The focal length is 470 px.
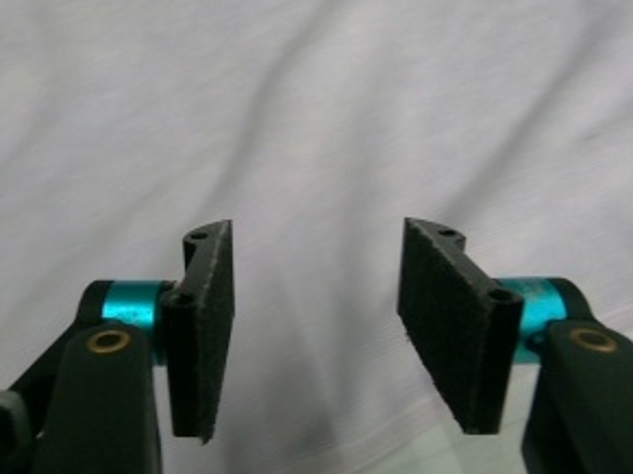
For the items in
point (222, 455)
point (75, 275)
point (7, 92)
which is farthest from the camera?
point (7, 92)

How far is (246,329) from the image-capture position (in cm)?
13.8

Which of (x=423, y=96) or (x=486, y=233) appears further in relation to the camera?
(x=423, y=96)

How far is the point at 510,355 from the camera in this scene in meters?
0.074

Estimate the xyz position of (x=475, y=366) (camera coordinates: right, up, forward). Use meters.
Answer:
(0.024, -0.020, 0.076)

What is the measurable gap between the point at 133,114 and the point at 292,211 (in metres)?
0.081

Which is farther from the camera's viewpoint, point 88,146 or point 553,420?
point 88,146

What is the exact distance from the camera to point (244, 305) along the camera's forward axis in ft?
0.464

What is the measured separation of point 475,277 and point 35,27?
0.774 feet

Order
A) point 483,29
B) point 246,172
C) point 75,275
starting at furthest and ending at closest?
point 483,29 > point 246,172 > point 75,275

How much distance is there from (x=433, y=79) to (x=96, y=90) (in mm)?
140

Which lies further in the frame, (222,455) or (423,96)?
(423,96)

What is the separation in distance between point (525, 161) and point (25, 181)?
0.594 feet

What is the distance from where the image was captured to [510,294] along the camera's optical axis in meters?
0.075

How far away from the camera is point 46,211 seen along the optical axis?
6.23 inches

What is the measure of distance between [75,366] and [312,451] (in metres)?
0.078

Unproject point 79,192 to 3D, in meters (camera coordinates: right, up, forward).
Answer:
(-0.086, 0.016, 0.163)

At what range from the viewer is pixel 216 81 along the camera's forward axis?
0.195 metres

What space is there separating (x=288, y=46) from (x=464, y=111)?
80 mm

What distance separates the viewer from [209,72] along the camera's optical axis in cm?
19.8

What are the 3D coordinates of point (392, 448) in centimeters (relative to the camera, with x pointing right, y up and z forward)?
(1.9, -5.4, 12.2)

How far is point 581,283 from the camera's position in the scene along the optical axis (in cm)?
14.9

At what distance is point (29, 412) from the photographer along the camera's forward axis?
0.204 ft
